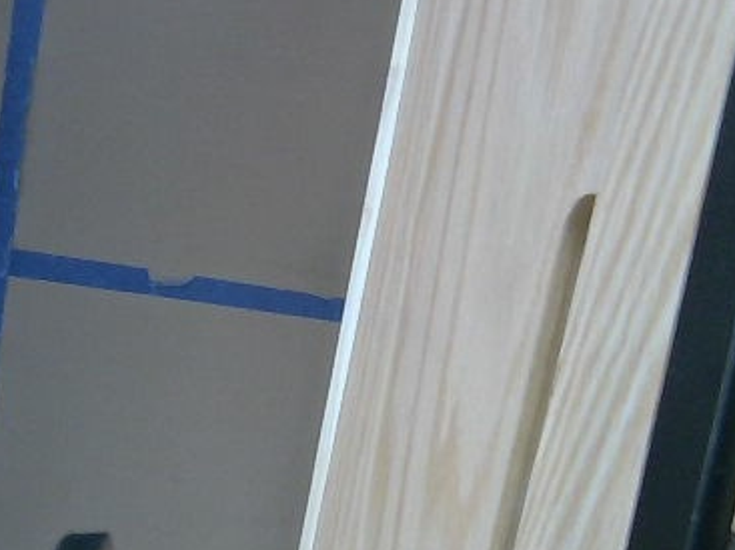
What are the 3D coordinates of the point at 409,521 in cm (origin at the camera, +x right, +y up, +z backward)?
(1.3, -7.6, -28.6)

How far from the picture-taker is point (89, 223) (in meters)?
0.327

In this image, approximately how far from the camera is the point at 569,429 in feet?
0.715

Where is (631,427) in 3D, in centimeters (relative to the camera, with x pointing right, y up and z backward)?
(5.6, -3.2, -20.0)

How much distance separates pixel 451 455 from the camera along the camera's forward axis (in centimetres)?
26.8

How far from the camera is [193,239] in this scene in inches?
13.41

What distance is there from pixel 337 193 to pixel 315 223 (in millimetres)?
14

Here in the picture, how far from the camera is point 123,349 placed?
338 millimetres

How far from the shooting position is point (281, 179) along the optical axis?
13.71 inches

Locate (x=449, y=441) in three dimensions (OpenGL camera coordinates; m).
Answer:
(0.024, -0.048, -0.271)

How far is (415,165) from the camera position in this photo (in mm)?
322

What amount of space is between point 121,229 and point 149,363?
0.050 metres

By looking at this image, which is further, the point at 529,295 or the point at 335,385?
the point at 335,385

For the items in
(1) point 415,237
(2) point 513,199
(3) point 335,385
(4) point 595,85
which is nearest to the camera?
(4) point 595,85

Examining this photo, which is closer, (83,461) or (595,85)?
(595,85)

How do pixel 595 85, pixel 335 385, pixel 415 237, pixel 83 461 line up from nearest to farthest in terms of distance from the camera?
pixel 595 85, pixel 415 237, pixel 83 461, pixel 335 385

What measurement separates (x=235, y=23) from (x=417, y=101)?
70 mm

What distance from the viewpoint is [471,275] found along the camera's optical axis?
27.3cm

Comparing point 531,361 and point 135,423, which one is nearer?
point 531,361

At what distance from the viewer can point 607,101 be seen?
0.736 ft

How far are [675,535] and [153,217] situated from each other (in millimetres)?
247

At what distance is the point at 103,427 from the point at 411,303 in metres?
0.125

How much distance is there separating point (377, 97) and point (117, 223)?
107 mm
